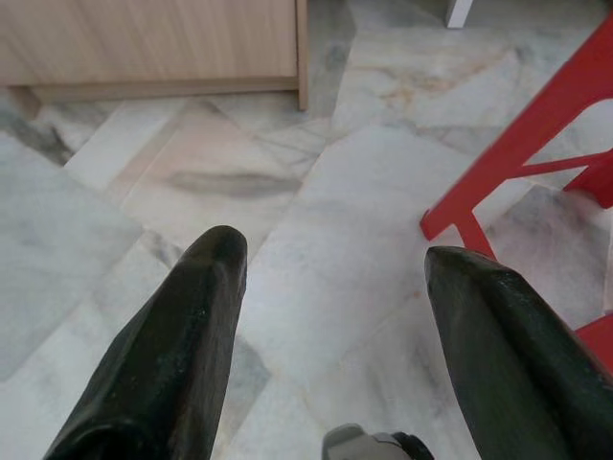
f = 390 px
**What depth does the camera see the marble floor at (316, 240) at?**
68 cm

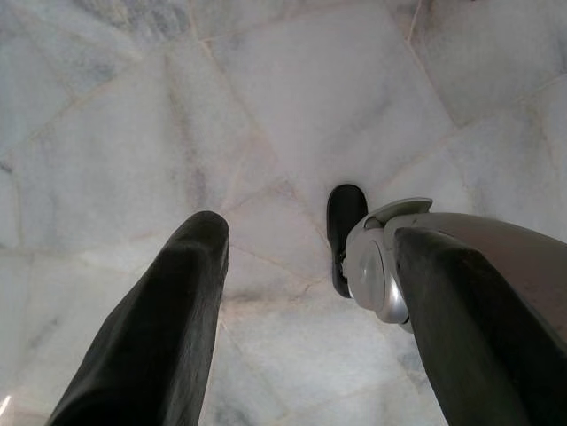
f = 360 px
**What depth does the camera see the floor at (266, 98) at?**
62 cm

